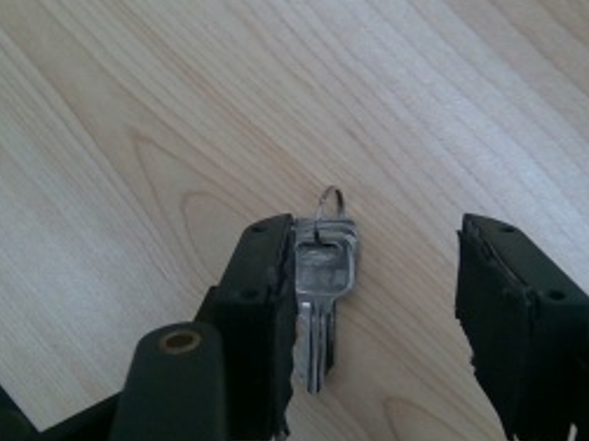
Q: Of the two, the surface at (287, 242) and the surface at (275, 69), which one is farther back? Return JSON.
A: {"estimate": "surface at (275, 69)"}
Q: At which pixel can you see a small silver key, and how far away, in centimetres? Return JSON.
A: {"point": [320, 292], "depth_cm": 16.7}
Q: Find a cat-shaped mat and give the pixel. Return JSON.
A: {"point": null}
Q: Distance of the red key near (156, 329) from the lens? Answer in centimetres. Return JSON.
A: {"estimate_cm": null}
